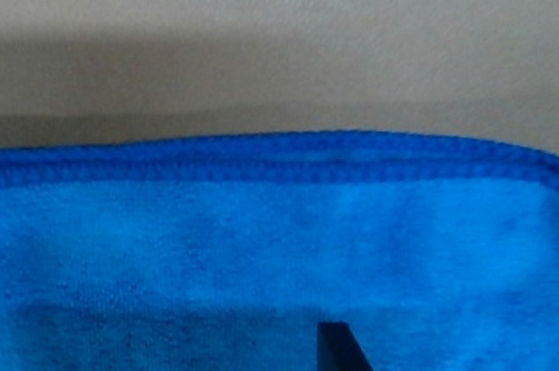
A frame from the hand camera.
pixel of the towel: 157,258
